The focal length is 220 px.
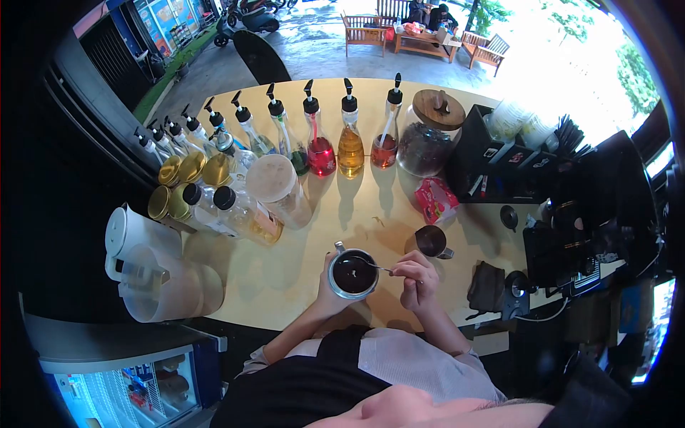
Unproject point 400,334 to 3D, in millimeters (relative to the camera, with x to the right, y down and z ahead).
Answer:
(91, 193, 328)

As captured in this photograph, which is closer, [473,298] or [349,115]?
[349,115]

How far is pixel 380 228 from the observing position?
548 mm

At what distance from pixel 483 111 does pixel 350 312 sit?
562 millimetres

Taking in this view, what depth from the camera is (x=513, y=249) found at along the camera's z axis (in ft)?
1.701

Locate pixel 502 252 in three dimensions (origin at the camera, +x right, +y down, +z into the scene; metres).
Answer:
(0.451, 0.091, 0.516)

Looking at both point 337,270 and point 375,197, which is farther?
point 375,197

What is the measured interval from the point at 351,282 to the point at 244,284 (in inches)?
12.23

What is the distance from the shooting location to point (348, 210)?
22.14 inches

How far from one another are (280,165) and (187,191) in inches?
7.55

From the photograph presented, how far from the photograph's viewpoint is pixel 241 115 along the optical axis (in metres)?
0.372

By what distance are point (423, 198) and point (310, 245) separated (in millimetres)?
317

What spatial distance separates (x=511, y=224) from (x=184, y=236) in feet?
3.328

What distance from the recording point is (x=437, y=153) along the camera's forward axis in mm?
514

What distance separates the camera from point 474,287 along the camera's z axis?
49.3cm

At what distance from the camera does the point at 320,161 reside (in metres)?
0.531

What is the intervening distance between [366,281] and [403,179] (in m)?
0.340

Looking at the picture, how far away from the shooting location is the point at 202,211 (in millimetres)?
395

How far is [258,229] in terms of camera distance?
21.38 inches

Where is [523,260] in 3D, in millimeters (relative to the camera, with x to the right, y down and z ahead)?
(548, 124, 507)
